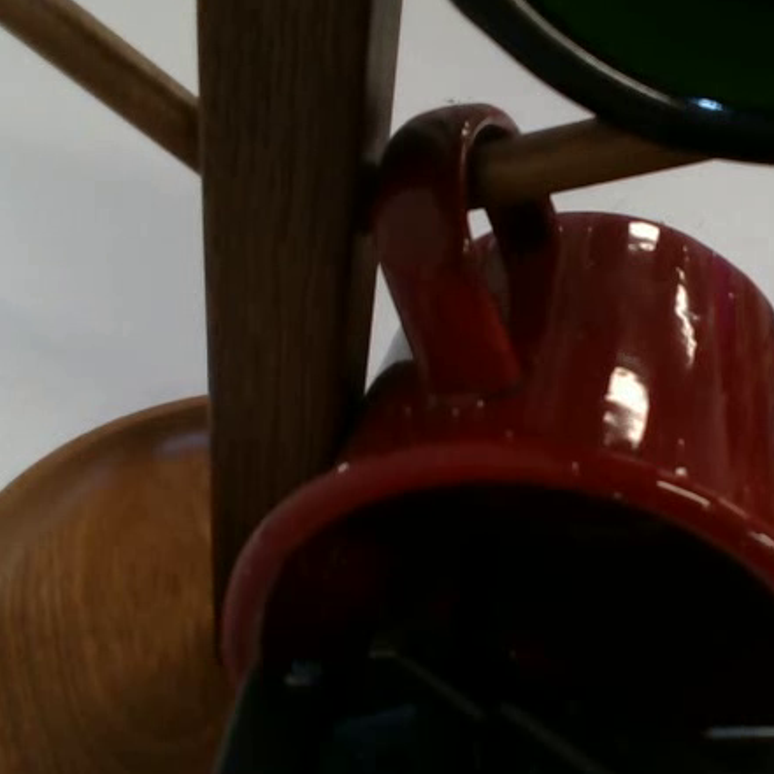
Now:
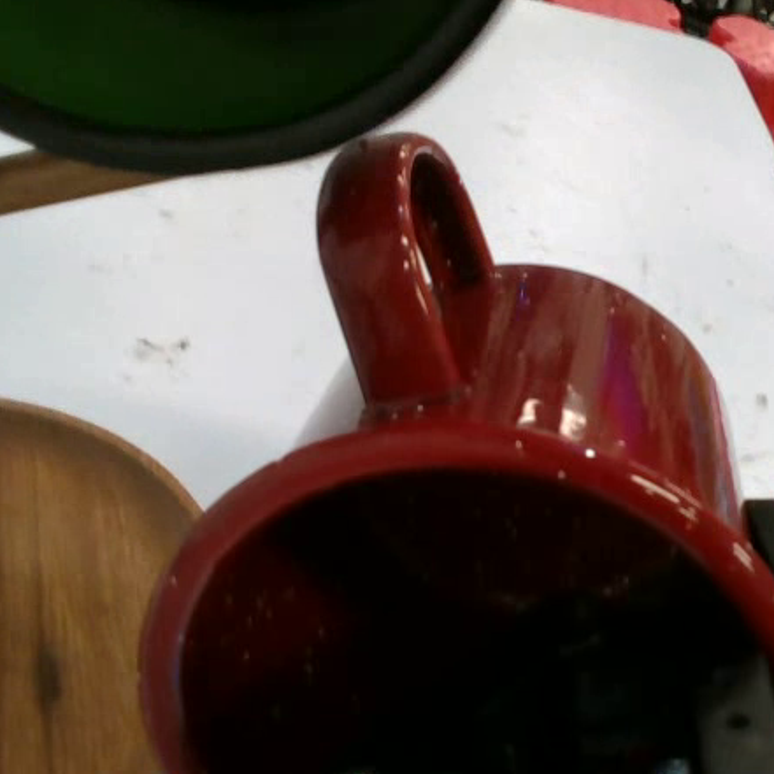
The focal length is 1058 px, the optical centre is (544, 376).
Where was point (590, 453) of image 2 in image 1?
moved
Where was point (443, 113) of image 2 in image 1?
hidden
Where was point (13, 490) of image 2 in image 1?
hidden
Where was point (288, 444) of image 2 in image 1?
hidden
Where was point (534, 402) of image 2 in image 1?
moved
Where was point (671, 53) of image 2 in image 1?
out of view
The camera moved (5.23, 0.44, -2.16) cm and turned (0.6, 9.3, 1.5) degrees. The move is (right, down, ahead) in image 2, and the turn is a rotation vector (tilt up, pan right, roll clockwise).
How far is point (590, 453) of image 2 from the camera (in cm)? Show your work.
Match in image 1: it moved, so can't triangulate
Depth ≈ 11.9 cm
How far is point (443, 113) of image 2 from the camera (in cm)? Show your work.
Match in image 1: hidden, so can't triangulate
Depth ≈ 57.7 cm
